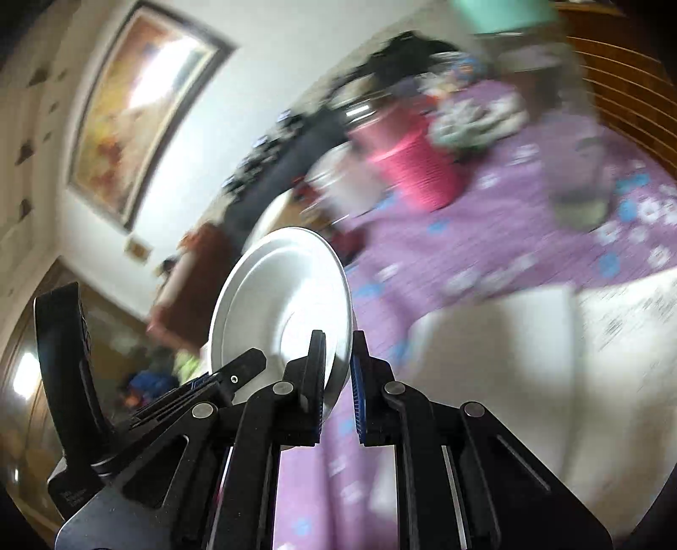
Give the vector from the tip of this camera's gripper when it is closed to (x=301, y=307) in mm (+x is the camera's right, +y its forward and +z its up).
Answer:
(-23, 47, 15)

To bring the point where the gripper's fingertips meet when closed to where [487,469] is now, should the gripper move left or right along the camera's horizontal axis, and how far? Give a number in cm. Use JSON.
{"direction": "right", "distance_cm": 3.5}

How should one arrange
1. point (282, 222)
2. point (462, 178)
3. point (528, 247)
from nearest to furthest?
point (528, 247) < point (462, 178) < point (282, 222)

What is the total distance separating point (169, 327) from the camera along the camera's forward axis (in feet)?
3.965

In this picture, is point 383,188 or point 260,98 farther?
point 260,98

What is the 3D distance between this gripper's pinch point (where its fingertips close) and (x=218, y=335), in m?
0.102

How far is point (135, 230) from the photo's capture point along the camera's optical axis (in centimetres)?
185.0

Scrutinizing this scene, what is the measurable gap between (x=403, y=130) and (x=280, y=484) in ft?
1.421

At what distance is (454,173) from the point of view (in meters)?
0.286

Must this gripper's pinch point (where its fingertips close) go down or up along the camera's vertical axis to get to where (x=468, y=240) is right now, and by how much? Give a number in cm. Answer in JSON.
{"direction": "up", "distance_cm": 7.5}

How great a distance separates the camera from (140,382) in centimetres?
167.1

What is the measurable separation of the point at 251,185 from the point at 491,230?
1.528m

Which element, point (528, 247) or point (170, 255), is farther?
point (170, 255)

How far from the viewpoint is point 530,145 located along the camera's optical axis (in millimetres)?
226

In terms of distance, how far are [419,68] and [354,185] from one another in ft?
3.657

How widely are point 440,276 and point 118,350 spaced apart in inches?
135.76

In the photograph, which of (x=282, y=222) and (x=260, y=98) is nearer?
(x=282, y=222)

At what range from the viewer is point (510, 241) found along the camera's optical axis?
0.688 feet

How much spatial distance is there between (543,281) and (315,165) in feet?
4.336

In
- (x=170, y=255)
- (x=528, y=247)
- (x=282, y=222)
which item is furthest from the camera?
(x=170, y=255)

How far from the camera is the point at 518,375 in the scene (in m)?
0.135

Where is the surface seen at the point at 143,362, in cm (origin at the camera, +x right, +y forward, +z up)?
(-234.1, 243.2, -104.8)

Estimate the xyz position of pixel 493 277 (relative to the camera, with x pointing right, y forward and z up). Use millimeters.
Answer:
(146, 208, -1)

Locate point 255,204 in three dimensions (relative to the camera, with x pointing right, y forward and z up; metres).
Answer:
(-0.474, 1.476, 0.432)

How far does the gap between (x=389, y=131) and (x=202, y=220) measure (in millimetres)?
1955

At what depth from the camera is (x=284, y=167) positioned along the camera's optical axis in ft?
4.387

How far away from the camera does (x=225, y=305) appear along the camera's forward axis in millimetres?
188
